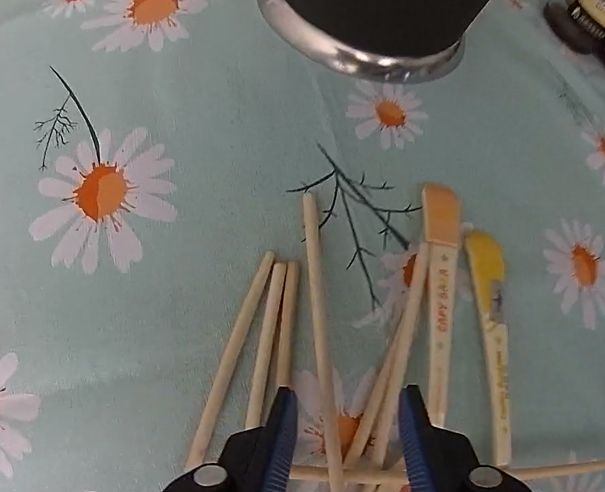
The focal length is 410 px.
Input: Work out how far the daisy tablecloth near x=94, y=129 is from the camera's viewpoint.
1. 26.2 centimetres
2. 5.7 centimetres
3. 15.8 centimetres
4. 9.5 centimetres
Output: 3
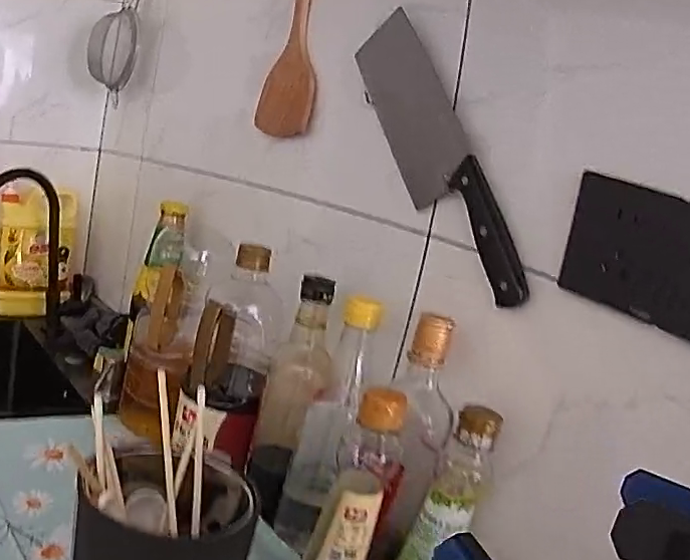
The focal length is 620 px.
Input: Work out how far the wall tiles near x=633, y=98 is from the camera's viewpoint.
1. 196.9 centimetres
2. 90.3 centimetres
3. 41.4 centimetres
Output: 3
